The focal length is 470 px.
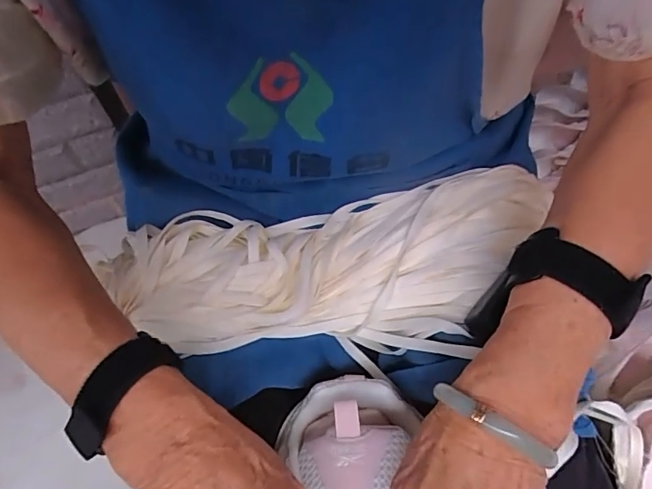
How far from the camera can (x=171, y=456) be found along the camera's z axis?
0.734 feet

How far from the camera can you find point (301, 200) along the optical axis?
367mm

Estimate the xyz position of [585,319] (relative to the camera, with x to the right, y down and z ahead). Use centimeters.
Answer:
(12.9, 3.7, 23.5)

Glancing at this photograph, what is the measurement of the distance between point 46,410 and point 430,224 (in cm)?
71.8

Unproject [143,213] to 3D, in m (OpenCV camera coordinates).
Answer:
(-0.153, -0.026, 0.397)

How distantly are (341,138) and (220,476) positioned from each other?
0.684ft

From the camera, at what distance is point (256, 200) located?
14.93 inches

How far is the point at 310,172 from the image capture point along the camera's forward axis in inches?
13.04

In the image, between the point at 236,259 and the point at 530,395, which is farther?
the point at 236,259

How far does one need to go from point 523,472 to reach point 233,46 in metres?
0.263

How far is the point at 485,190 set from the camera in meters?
0.375

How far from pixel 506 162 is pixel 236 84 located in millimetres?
244

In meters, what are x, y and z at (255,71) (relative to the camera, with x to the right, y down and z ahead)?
(-0.041, -0.100, 0.274)

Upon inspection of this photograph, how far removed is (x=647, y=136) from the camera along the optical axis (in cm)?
24.8

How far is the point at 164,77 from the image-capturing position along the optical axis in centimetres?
27.3

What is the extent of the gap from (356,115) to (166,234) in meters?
0.168

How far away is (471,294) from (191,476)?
0.213m

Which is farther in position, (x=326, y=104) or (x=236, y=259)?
(x=236, y=259)

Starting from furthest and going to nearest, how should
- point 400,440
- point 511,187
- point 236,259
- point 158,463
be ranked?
point 511,187 > point 236,259 > point 400,440 > point 158,463

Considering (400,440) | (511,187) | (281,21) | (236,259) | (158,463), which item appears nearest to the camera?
(158,463)

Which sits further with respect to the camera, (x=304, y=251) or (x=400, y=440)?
(x=304, y=251)

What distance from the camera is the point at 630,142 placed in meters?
0.249

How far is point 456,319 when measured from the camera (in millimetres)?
331
